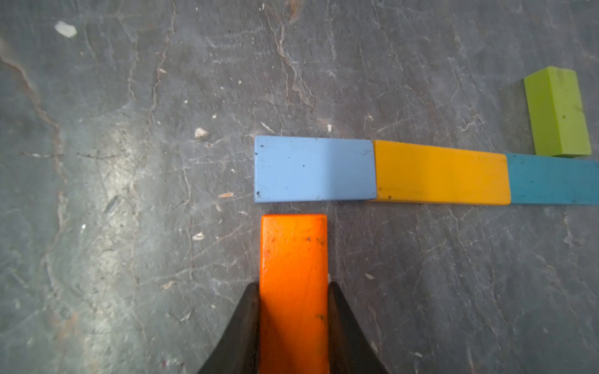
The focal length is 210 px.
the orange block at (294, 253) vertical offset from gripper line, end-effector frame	Up 2.4 centimeters.
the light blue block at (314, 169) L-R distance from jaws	Right 0.9 centimeters.
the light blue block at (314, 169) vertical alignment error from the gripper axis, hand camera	Up 4.9 centimeters.
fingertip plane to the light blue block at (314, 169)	2.9 centimeters.
